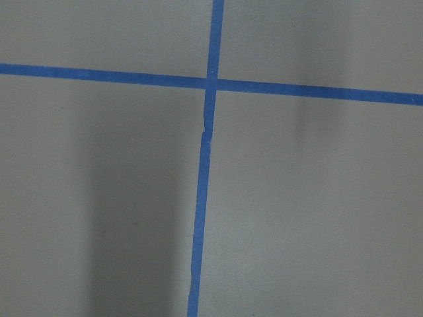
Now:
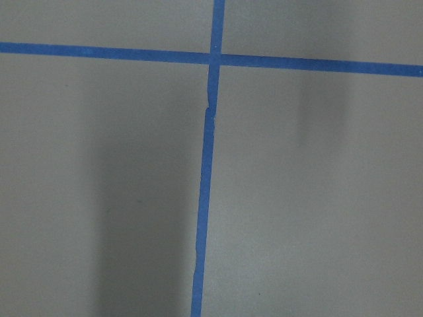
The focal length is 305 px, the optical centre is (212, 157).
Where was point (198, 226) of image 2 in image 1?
[193, 249]
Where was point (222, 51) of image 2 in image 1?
[218, 77]
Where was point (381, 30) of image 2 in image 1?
[375, 59]
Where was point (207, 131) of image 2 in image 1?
[203, 154]
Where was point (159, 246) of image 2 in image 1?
[154, 268]
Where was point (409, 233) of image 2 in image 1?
[400, 257]
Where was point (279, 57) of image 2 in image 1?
[275, 83]
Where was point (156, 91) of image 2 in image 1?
[153, 115]
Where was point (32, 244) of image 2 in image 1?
[25, 265]
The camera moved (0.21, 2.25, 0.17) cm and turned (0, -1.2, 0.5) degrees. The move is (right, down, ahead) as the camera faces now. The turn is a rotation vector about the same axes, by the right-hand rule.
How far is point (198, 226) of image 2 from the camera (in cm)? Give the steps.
Same point in image 1: (193, 249)
Lens distortion: small
Corrected for the turn = (193, 249) rotated by (0, 1.2, -0.5) degrees = (200, 249)
Disparity in y = 249 - 226 = 23 px
Pixels from centre = 249 - 157 = 92 px
Depth = (focal length × move down - pixels from centre × move ahead) / disparity = (305 × 2.25 - 92 × 0.17) / 23 = (686.25 - 15.64) / 23 = 670.61 / 23 = 29.2 cm
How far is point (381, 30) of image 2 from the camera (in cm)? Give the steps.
Same point in image 1: (375, 59)
Lens distortion: small
Corrected for the turn = (375, 59) rotated by (0, 1.2, -0.5) degrees = (382, 56)
Disparity in y = 56 - 30 = 26 px
Pixels from centre = 56 - 157 = -101 px
Depth = (focal length × move down - pixels from centre × move ahead) / disparity = (305 × 2.25 - (-101) × 0.17) / 26 = (686.25 - (-17.17)) / 26 = 703.42 / 26 = 27.1 cm
